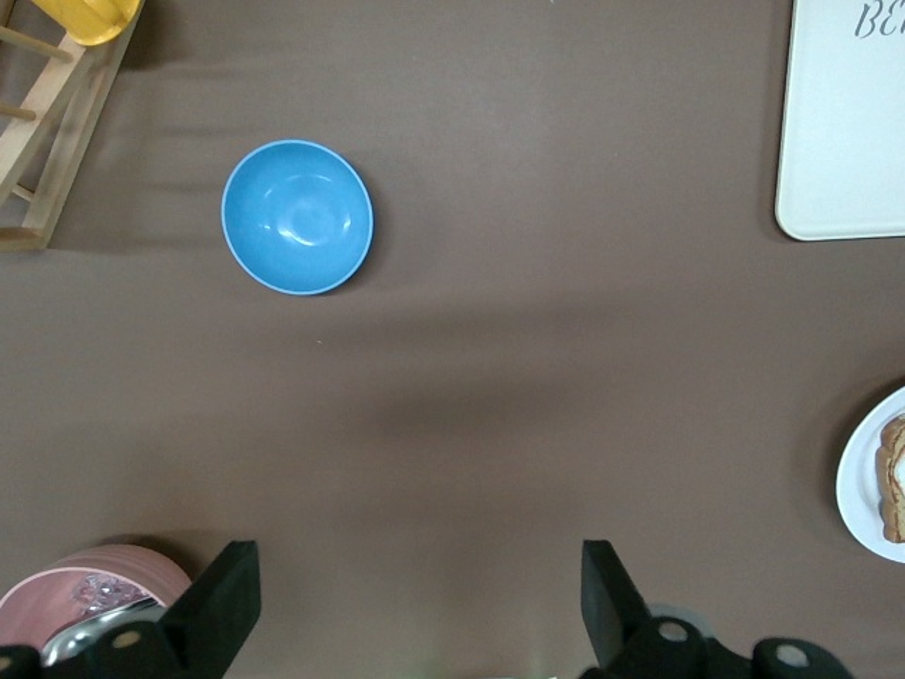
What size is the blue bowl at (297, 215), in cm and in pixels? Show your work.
Physical span ≈ 13.7 cm
Edges: (297, 140), (297, 293)
Span in pixels = 293 - 140 = 153 px
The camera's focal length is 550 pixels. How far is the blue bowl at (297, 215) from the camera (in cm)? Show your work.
Distance from the camera = focal length × physical span / span in pixels = 550 × 13.7 / 153 = 49.2 cm
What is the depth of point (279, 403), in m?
0.58
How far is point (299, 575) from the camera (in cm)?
63.2
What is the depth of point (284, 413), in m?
0.58
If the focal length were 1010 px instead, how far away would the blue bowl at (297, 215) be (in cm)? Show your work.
Distance from the camera = focal length × physical span / span in pixels = 1010 × 13.7 / 153 = 90.4 cm
